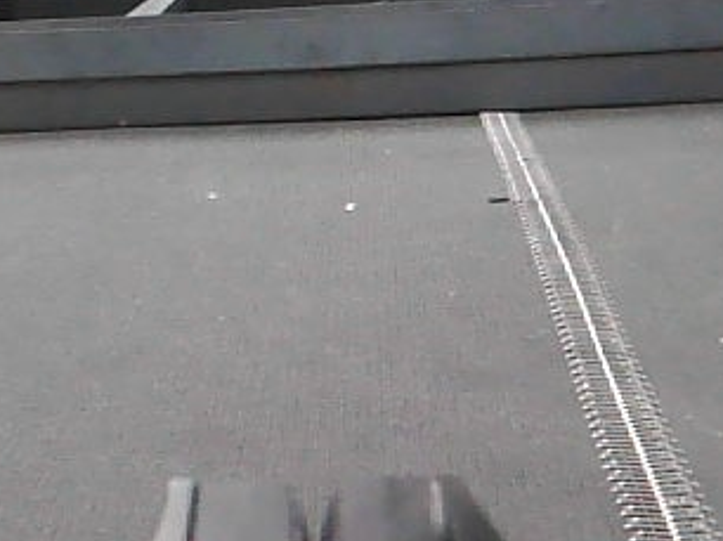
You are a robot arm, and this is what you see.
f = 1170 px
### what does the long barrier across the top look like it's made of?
it looks like it's made of painted metal.

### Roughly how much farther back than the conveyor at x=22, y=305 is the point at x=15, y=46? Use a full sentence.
The range offset of the point at x=15, y=46 beyond the conveyor at x=22, y=305 is 12.9 inches.

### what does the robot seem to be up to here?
it's hard to say, but the gripper is over a mostly empty grey surface and isn't clearly holding anything.

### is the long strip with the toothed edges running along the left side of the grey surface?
no, it's on the right side

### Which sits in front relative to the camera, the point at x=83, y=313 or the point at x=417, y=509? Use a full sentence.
Between the point at x=83, y=313 and the point at x=417, y=509, the lens is nearest to the point at x=417, y=509.

